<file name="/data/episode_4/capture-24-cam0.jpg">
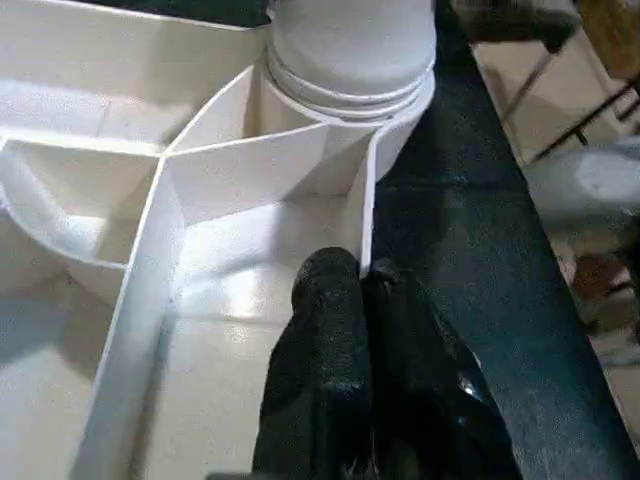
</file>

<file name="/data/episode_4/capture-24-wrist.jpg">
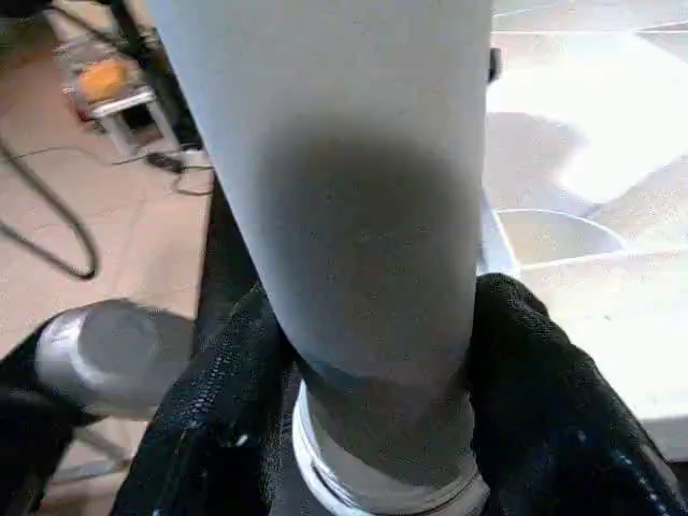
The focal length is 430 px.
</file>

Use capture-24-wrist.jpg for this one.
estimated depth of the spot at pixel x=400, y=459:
9.9 centimeters
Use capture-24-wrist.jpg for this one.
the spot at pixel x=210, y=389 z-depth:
6.8 centimeters
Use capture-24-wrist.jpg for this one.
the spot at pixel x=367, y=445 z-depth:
9.8 centimeters
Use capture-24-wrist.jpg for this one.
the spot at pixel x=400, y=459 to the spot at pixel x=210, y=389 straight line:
5.3 centimeters
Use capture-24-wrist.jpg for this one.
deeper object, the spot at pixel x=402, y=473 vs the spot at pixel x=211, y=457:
the spot at pixel x=402, y=473
